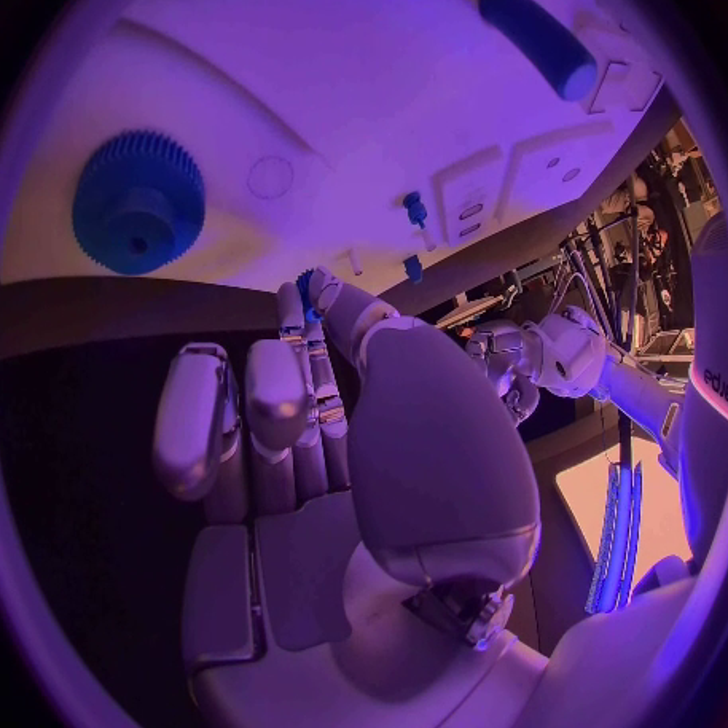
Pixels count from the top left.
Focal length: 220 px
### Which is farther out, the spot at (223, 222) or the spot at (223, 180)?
the spot at (223, 222)

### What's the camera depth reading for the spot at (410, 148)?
approximately 0.091 m

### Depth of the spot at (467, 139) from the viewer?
approximately 0.092 m

